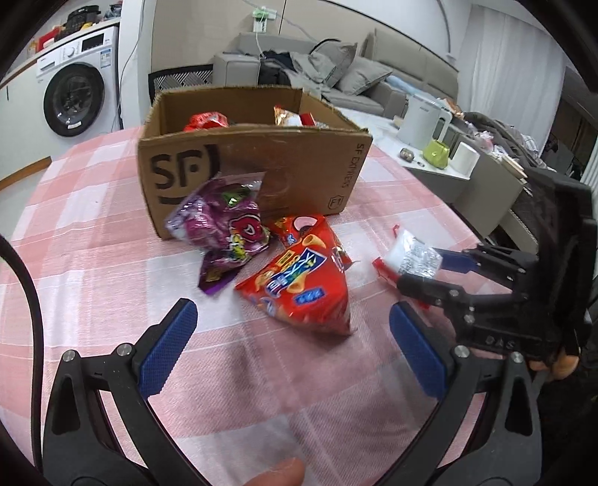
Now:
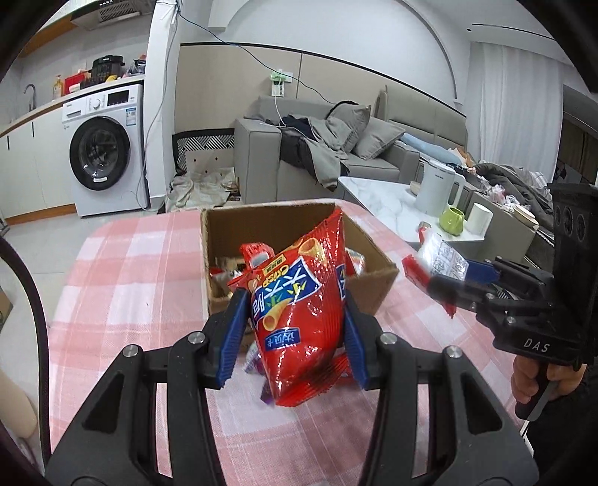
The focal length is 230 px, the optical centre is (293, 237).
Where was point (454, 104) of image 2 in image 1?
[447, 57]
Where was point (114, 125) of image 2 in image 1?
[88, 69]
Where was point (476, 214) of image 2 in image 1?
[462, 154]
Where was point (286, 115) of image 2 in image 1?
[267, 50]
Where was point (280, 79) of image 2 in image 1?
[263, 16]
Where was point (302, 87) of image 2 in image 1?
[285, 24]
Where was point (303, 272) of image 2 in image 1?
moved
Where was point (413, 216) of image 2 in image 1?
[394, 144]
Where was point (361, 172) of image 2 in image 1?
[343, 104]
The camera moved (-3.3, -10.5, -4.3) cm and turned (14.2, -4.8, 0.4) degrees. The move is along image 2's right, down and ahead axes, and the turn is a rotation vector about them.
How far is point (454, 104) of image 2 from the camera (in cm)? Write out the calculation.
Match in image 1: (447, 57)
Lens distortion: too large to triangulate
Depth ≈ 283.1 cm
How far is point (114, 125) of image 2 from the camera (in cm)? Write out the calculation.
Match in image 1: (88, 69)
Lens distortion: too large to triangulate
Depth ≈ 128.4 cm
